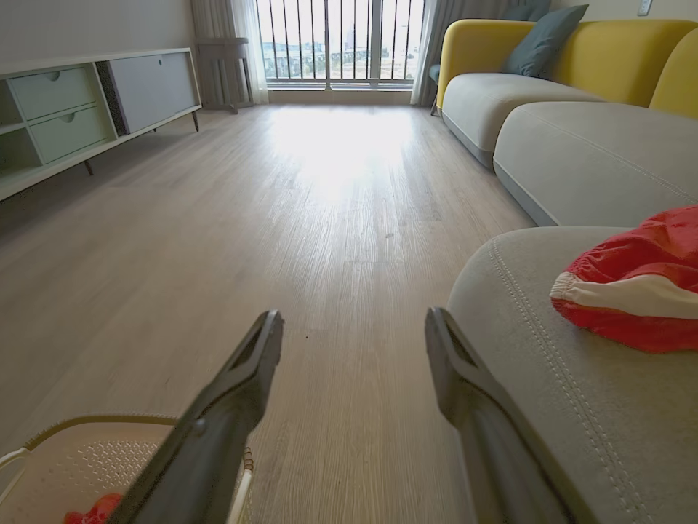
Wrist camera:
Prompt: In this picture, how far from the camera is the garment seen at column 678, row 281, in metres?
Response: 0.270 m.

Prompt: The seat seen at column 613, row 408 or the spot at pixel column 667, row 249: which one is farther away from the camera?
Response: The spot at pixel column 667, row 249.

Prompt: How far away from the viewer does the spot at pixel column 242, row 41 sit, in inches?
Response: 119.1 in.

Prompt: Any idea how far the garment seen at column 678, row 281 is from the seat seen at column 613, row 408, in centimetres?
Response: 11.2 cm.

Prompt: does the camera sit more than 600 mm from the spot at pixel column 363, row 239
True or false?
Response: True.

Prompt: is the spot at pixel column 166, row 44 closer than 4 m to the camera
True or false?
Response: True.

